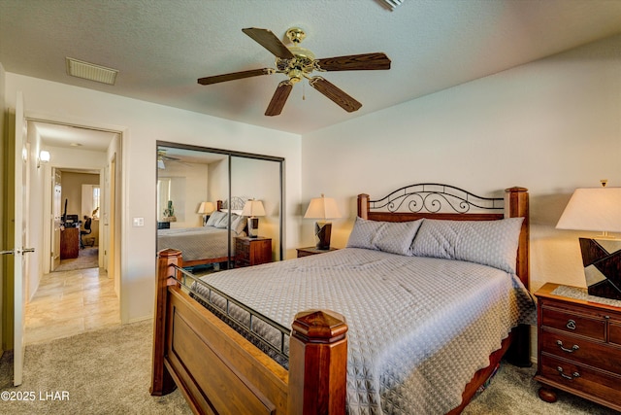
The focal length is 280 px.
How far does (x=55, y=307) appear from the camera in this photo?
11.7 feet

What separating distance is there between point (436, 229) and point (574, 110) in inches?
55.6

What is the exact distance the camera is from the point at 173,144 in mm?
3484

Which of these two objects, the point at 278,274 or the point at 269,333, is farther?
the point at 278,274

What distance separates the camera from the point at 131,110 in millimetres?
3209

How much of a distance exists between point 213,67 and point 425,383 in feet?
8.99

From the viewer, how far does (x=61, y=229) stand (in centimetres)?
666

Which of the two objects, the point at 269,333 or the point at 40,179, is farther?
the point at 40,179

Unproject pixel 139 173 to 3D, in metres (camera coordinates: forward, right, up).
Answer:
(3.25, -1.97, 0.39)

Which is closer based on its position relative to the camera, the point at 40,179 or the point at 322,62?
the point at 322,62

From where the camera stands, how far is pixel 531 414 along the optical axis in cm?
178

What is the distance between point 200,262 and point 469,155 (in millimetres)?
3481

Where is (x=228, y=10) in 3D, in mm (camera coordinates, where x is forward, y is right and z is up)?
(1826, -529, 1270)

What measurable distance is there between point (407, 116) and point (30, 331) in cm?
469

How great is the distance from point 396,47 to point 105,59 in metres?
2.41

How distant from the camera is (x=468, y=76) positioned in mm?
2729

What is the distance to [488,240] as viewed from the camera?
7.58 feet

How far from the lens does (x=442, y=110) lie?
10.1 feet

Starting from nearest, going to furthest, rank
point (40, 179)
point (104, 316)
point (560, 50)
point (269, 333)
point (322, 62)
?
1. point (269, 333)
2. point (322, 62)
3. point (560, 50)
4. point (104, 316)
5. point (40, 179)

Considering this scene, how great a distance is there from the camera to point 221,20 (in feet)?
6.31

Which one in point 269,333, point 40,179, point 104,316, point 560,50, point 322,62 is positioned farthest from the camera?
point 40,179

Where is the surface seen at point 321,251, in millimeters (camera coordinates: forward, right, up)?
(3805, 150, -586)

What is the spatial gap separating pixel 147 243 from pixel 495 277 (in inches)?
136
